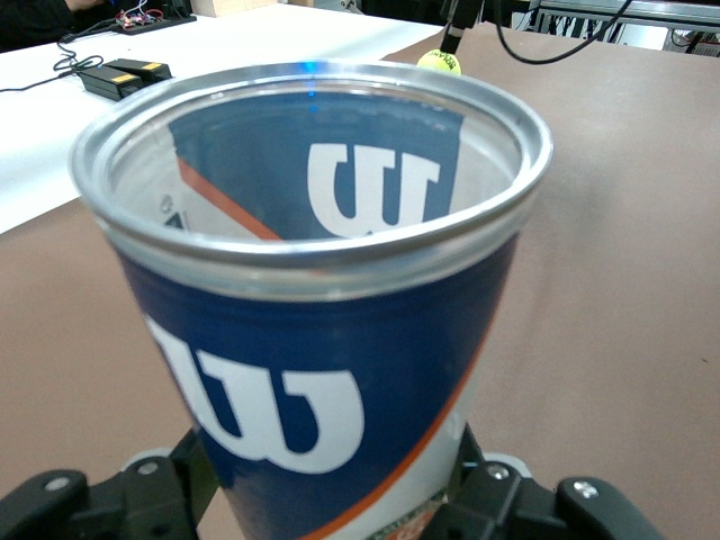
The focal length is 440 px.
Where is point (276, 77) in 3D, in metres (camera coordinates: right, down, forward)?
(-0.025, -0.056, 0.123)

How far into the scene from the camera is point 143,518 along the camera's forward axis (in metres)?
0.086

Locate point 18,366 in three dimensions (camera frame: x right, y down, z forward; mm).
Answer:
(-230, 61, 288)

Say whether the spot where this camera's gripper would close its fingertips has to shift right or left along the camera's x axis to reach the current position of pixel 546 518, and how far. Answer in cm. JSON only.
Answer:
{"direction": "right", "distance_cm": 5.3}

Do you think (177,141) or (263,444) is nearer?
(263,444)

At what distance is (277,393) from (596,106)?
0.752 metres

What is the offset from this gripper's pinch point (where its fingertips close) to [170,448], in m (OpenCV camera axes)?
(-0.100, 0.037, 0.083)

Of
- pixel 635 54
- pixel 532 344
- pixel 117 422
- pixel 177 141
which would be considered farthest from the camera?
pixel 635 54

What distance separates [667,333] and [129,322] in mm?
395

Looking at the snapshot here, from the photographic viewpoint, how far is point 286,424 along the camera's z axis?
0.278ft

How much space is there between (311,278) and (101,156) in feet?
0.182

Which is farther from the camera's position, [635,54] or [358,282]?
[635,54]

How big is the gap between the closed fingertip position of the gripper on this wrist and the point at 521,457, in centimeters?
13.5

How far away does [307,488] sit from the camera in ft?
0.313

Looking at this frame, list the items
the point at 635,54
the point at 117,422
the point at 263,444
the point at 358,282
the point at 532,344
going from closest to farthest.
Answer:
1. the point at 358,282
2. the point at 263,444
3. the point at 117,422
4. the point at 532,344
5. the point at 635,54

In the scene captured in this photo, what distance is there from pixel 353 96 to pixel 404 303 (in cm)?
7.8

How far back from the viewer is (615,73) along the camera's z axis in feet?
2.604

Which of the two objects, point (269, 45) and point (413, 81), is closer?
point (413, 81)

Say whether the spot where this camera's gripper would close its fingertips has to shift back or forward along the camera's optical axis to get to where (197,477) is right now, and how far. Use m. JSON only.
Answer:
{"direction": "back", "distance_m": 0.039}

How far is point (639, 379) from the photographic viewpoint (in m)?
0.286

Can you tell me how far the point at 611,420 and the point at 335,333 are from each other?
258 mm

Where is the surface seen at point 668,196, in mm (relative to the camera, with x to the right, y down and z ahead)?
(327, -84, 463)

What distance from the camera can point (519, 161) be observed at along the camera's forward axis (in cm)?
9.5

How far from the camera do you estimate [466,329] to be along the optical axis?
0.085 meters

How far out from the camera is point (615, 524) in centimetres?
9.1

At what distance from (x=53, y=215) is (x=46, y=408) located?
9.39 inches

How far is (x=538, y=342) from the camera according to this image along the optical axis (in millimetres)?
310
